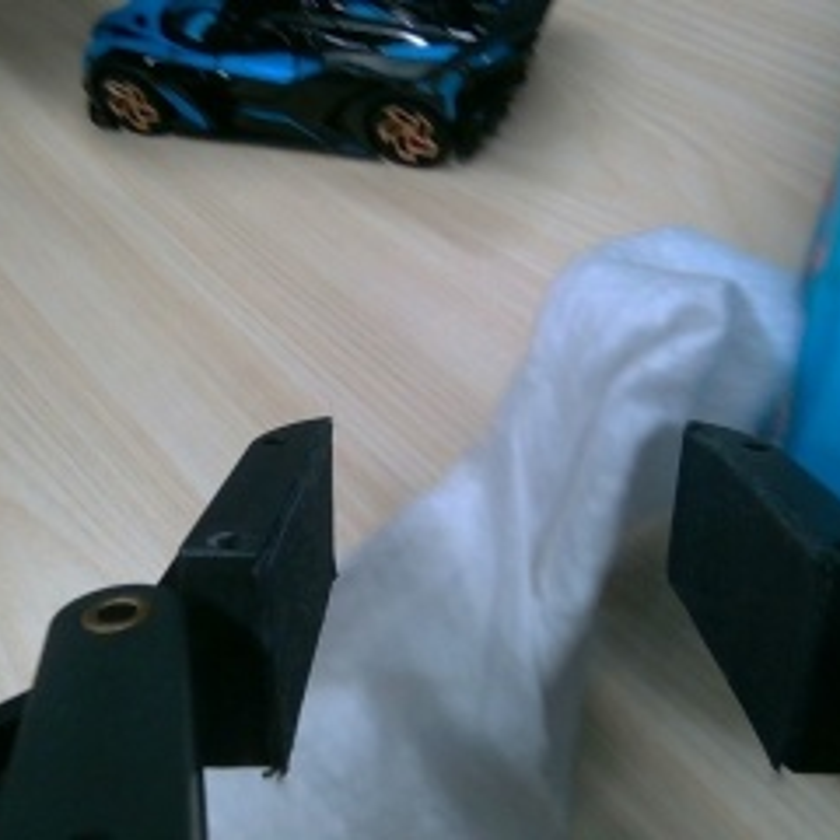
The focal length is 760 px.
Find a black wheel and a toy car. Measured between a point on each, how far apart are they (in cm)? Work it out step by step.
Black wheel: at (407, 127), depth ≈ 20.0 cm
Toy car: at (355, 78), depth ≈ 19.4 cm
Offset across the image ≈ 1.7 cm
Depth offset = 20.0 - 19.4 = 0.6 cm
Straight-line distance = √(offset across the image² + depth offset²) = √(1.7² + 0.6²) = 1.8 cm
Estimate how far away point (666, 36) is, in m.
0.223
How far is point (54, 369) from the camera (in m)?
0.189
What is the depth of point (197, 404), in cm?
17.7
